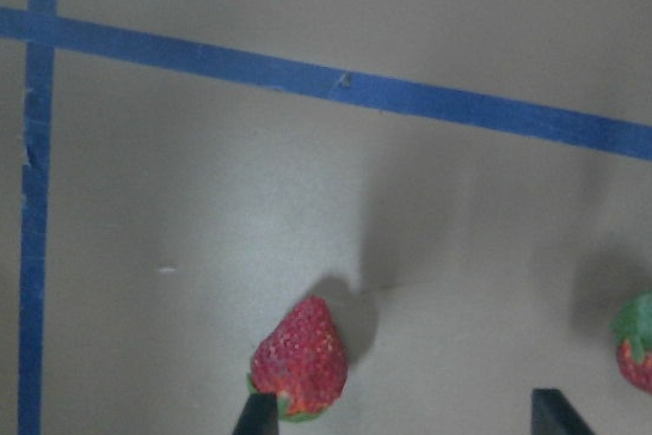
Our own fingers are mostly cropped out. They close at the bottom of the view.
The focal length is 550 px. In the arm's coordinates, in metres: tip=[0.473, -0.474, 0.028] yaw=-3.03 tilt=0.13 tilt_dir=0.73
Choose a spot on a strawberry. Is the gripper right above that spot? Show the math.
Strawberry: at (300, 363)
Spot straight below the gripper: (407, 368)
Offset right in the picture ≈ -0.032 m
Offset up in the picture ≈ 0.012 m
Picture right, in the arm's axes = (cos(yaw), sin(yaw)) = (cos(-3.03), sin(-3.03)) = (-0.994, -0.111)
Picture up, in the arm's axes = (-sin(yaw), cos(yaw)) = (0.111, -0.994)
Move = offset right * picture right + offset up * picture up = -0.032 * (-0.994, -0.111) + 0.012 * (0.111, -0.994) = (0.033, -0.008) m
Target = tip + move = (0.473, -0.474) + (0.033, -0.008) = (0.506, -0.482) m
Distance to move = sqrt(0.033^2 + (-0.008)^2) = 0.034 m
Lined up (within 0.02 m)? 0.034 >= 0.02, so no
